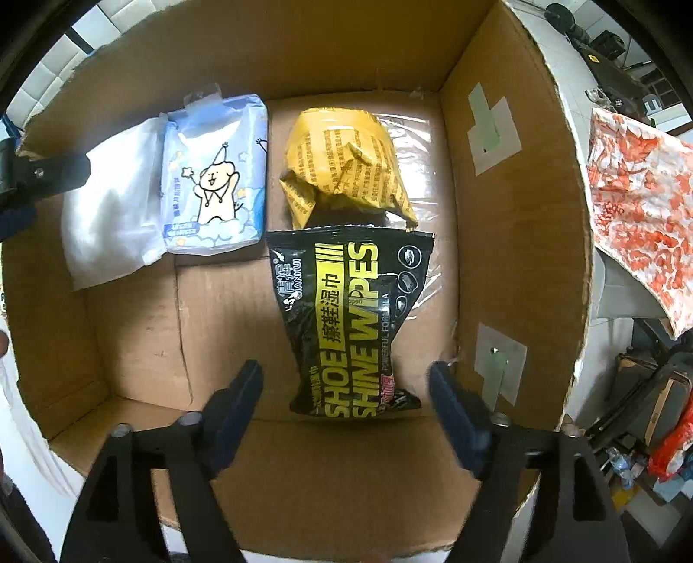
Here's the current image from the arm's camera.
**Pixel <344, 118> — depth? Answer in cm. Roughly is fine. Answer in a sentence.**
From the look of it, pixel <344, 118> is 10 cm from the camera.

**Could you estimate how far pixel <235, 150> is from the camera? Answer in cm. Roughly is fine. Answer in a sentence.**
From where the picture was taken, pixel <235, 150> is about 13 cm away.

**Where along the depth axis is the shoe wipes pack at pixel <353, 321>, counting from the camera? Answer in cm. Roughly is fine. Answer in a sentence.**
In this image, the depth of the shoe wipes pack at pixel <353, 321> is roughly 14 cm.

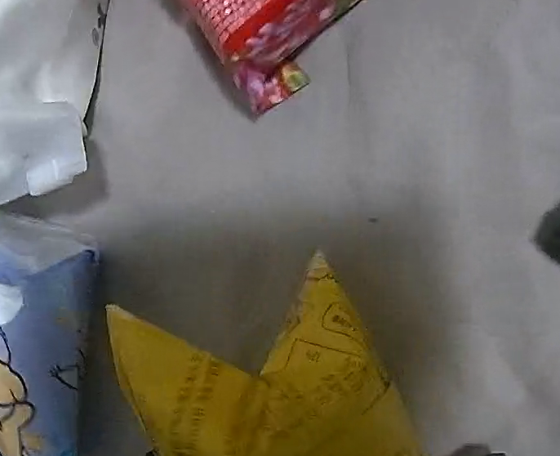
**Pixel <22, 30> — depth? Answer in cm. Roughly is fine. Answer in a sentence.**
From the look of it, pixel <22, 30> is 16 cm from the camera.

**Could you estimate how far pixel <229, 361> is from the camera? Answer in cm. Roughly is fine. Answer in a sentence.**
From where the picture was taken, pixel <229, 361> is about 17 cm away.

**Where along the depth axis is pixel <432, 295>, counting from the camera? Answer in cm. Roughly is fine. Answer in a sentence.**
In this image, the depth of pixel <432, 295> is roughly 14 cm.

